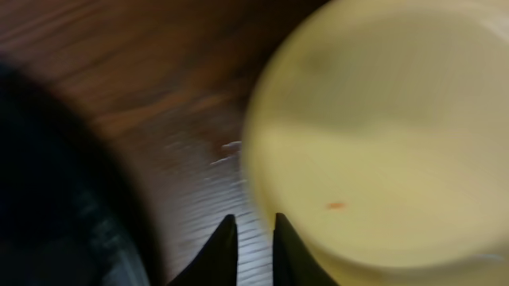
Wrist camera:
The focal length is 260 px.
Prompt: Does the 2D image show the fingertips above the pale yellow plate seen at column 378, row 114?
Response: no

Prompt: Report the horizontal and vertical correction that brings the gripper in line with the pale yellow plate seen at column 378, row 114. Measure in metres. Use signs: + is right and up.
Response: [0.074, 0.023]

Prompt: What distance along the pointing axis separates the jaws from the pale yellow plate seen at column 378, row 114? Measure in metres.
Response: 0.073

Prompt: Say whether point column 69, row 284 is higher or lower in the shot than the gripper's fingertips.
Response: lower

